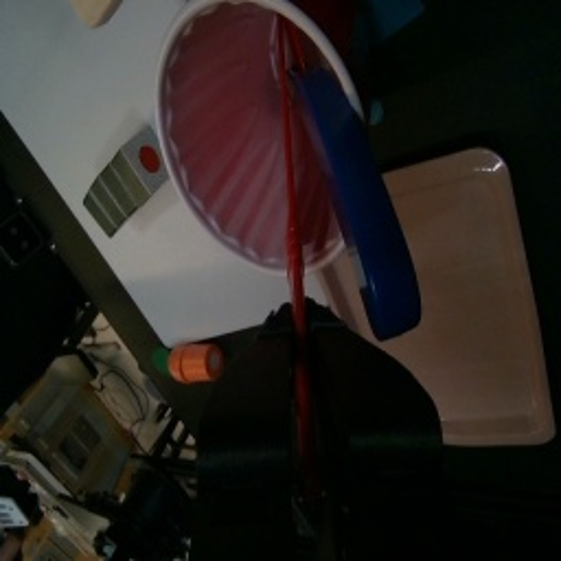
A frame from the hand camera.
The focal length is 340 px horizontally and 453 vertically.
- From the camera, how far is the red cup? Answer in cm. Tell me briefly.
- It's 19.8cm away.
- How far should the jaws open to grab the blue knife? Answer in cm. Tell me briefly.
- About 1.6cm.
- Would you say the blue knife or the pink plate is farther from the camera? Tell me briefly.
- I'd go with the pink plate.
